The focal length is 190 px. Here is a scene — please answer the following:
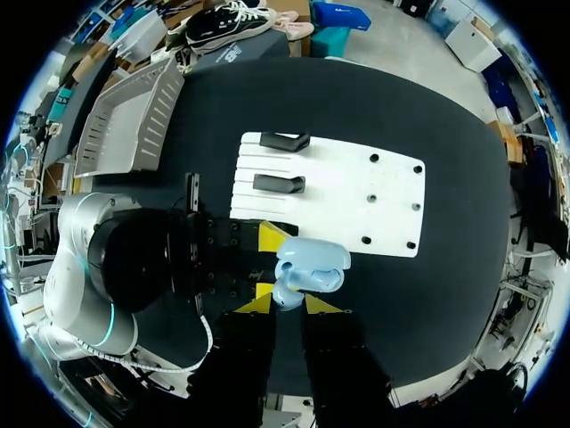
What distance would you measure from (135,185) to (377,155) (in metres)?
0.45

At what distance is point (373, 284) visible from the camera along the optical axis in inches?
10.52

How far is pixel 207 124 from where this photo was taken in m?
0.27

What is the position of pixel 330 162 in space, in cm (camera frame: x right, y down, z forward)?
(6.0, -8.7, 25.4)

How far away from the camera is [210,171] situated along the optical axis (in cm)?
27.6

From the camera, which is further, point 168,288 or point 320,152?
point 320,152

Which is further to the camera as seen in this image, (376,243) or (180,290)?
(376,243)

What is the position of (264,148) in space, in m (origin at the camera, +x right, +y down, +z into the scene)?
(-0.035, -0.111, 0.260)

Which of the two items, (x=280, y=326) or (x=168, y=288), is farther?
(x=280, y=326)

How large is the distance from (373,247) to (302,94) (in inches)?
10.63

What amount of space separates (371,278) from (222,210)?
10.10 inches

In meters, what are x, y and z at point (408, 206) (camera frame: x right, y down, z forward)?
(0.185, -0.027, 0.248)

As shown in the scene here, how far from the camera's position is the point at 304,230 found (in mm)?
263

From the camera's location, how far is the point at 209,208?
0.28 m

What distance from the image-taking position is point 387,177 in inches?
9.78

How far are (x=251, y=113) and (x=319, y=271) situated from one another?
0.27m

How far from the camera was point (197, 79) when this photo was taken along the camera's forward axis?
0.27m

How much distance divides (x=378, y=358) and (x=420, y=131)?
44.4cm

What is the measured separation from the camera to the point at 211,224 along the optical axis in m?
0.14

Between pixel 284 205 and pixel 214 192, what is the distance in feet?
0.38

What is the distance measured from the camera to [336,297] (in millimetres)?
273
